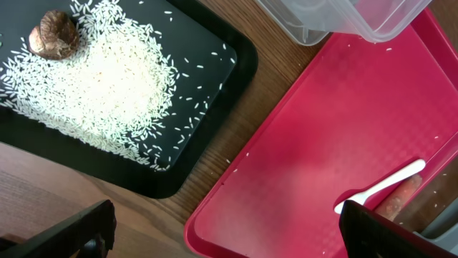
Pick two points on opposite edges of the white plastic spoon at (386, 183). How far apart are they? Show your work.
Physical size ≈ 16.0 cm
Edge pixels: (335, 212), (425, 162)
Size in the image = √((425 - 335)² + (212 - 162)²) = 103 px
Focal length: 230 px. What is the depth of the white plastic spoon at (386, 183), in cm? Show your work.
Depth = focal length × physical size / size in the image = 230 × 16.0 / 103 = 35.7 cm
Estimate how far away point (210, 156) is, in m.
0.286
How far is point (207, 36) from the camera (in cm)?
23.3
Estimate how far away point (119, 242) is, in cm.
30.3
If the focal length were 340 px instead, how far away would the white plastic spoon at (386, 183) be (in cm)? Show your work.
Depth = focal length × physical size / size in the image = 340 × 16.0 / 103 = 52.8 cm
